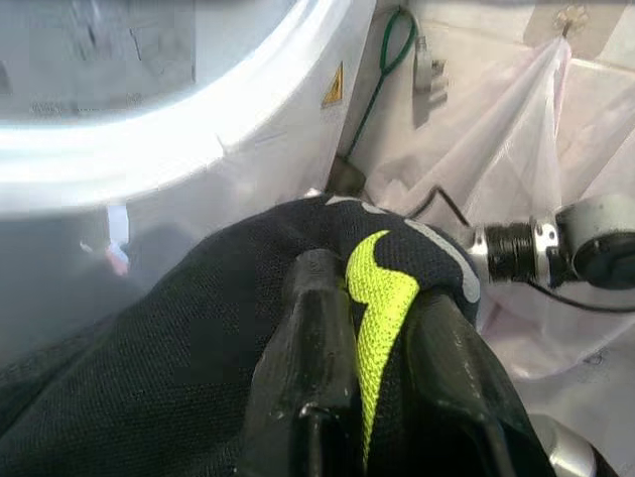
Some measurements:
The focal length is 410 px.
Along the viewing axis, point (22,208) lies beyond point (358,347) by 14.0 cm.
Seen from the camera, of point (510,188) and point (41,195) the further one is point (510,188).
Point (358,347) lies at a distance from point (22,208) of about 21.2 cm.
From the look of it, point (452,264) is 7.8 cm from the camera.
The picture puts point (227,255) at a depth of 11.6 cm.
